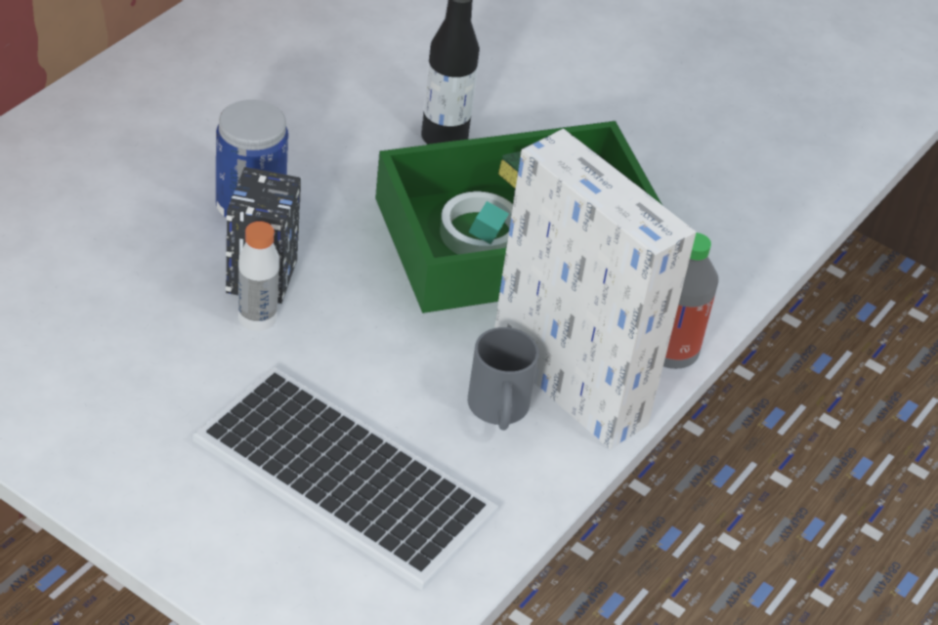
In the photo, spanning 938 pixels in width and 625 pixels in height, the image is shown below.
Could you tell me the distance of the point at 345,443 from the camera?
200.1 cm

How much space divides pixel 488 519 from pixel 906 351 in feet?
4.989

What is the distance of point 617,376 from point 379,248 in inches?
15.39

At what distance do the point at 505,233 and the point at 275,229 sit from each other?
32.1cm

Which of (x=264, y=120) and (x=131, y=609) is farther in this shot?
(x=131, y=609)

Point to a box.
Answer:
(592,284)

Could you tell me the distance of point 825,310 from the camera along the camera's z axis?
3.338 meters

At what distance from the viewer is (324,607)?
1.872 metres

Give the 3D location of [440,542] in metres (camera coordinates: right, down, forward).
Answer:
(-0.029, 0.231, 1.921)

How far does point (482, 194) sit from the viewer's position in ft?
7.501

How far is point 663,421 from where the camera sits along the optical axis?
6.862ft

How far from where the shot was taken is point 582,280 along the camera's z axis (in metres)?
1.959

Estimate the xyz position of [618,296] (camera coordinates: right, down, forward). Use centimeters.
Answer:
(15.0, -1.6, 192.5)

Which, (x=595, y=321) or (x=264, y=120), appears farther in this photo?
(x=264, y=120)

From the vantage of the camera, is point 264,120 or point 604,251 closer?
point 604,251

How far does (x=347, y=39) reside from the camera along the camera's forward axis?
8.268 ft

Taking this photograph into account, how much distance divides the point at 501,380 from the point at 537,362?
0.283 ft

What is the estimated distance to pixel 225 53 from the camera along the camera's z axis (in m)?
2.474
